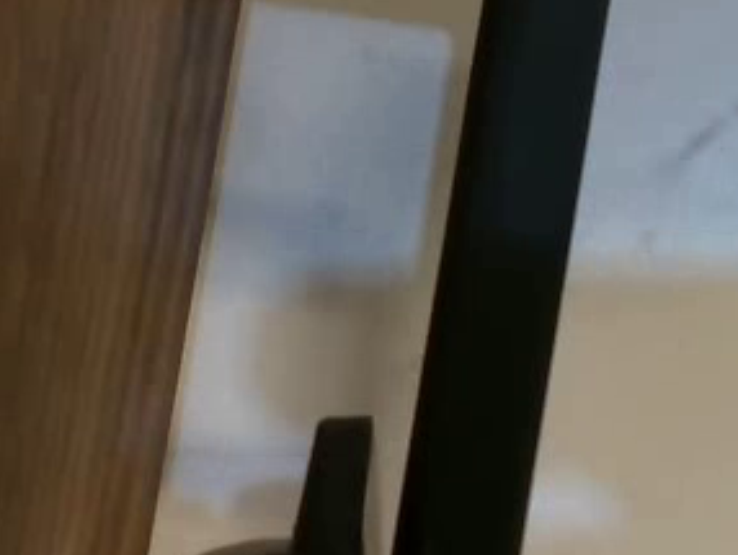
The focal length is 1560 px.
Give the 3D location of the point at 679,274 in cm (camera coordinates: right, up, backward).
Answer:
(4.9, 0.0, -24.6)

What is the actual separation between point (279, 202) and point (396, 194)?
19 millimetres

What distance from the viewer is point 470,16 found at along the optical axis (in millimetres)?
251

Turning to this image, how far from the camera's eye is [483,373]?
16.6 cm

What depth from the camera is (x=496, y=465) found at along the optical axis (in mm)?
168

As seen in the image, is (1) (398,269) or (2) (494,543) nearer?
(2) (494,543)

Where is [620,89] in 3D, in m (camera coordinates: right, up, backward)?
(0.040, 0.030, -0.247)

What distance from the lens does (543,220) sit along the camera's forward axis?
0.17 meters

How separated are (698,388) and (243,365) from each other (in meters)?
0.07

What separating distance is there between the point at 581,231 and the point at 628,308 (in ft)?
0.05

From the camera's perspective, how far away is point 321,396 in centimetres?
25.3

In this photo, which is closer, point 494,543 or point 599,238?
point 494,543

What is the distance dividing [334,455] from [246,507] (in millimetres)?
93

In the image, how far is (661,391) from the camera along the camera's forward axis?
24.6 cm

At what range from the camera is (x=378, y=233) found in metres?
0.25

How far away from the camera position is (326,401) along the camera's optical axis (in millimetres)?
253

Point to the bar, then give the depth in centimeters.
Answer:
[509,192], 16.4 centimeters

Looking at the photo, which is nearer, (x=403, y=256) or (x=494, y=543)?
(x=494, y=543)
